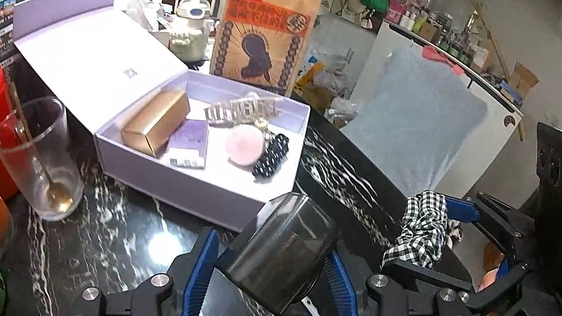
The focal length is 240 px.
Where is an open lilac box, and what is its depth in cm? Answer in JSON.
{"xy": [204, 186], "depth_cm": 22.1}
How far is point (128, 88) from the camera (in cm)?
27.4
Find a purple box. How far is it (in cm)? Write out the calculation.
Location: (187, 145)
Endpoints: (168, 142), (207, 145)
Size in pixels = sqrt((207 - 168)^2 + (145 - 142)^2) = 39 px
Actual size: about 5.0 cm
Depth = focal length * actual size / size in pixels = 240 * 5.0 / 39 = 30.8 cm
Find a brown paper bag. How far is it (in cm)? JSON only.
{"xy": [266, 35], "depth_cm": 35.4}
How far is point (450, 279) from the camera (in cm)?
8.8
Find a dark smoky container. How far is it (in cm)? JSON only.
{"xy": [282, 253], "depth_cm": 8.3}
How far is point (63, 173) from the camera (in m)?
0.175
